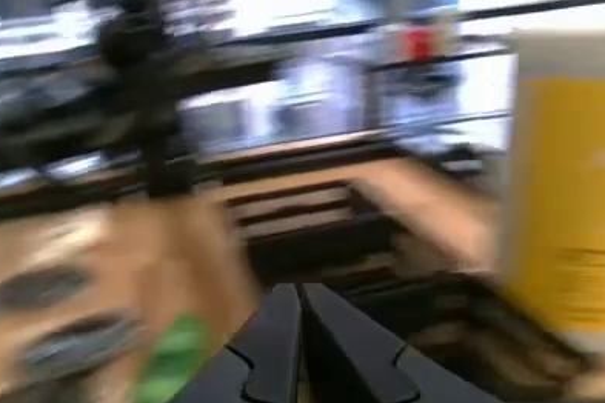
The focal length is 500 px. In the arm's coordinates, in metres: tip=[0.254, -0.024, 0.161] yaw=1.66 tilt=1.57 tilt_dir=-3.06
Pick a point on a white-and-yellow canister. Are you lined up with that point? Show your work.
White-and-yellow canister: pixel (594, 169)
Where the gripper would land if lowered vertically: below the image
Offset right in the image ≈ 0.182 m
Offset up in the image ≈ 0.184 m
Image right, in the arm's axes = (cos(yaw), sin(yaw)) = (cos(1.66), sin(1.66)) = (-0.089, 0.996)
Image up, in the arm's axes = (-sin(yaw), cos(yaw)) = (-0.996, -0.089)
Move = offset right × image right + offset up × image up = 0.182 × (-0.089, 0.996) + 0.184 × (-0.996, -0.089) = (-0.199, 0.165) m
New position = tip + move = (0.254, -0.024) + (-0.199, 0.165) = (0.055, 0.141) m
Length of the move = √((-0.199)² + 0.165²) = 0.259 m
Lined up (within 0.02 m)? 0.259 ≥ 0.02, so no
